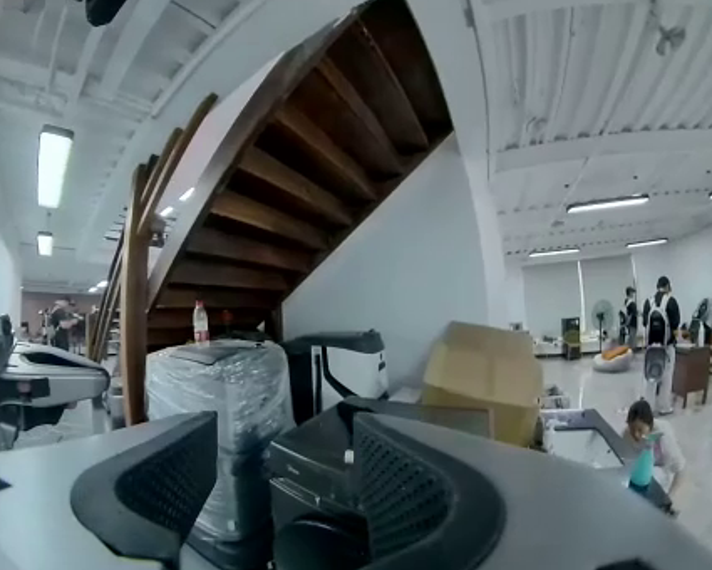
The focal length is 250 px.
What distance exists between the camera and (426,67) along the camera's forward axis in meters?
1.22

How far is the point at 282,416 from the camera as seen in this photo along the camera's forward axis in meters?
1.08

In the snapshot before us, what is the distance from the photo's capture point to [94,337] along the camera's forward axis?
6.196 ft

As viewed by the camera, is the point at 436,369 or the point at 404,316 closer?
the point at 436,369

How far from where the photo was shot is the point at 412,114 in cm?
142.7

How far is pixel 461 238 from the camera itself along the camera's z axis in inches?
71.57

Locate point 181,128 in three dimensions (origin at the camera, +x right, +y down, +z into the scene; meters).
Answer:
(-0.950, -0.929, 1.090)

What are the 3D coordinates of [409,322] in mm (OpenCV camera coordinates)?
(403, 278, 1918)

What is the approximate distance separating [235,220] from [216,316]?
987mm

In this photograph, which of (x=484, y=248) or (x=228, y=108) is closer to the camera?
(x=228, y=108)

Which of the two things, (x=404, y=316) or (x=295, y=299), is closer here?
(x=404, y=316)

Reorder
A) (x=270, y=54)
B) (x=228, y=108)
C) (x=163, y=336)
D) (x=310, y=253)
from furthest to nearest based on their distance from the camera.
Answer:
(x=310, y=253)
(x=163, y=336)
(x=228, y=108)
(x=270, y=54)

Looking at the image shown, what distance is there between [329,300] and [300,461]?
1.61m

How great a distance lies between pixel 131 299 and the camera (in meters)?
1.18

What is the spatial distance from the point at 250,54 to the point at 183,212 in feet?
2.76

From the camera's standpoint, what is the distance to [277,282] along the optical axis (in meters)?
2.10

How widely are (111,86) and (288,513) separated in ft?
6.08

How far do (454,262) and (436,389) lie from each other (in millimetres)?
977

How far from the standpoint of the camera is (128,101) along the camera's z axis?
0.89m

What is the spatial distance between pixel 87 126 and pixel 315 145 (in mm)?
1622

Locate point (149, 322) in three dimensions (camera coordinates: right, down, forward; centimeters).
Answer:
(-141.4, 27.1, 137.5)

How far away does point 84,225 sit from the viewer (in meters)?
2.00

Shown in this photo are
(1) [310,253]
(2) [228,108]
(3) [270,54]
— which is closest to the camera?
(3) [270,54]
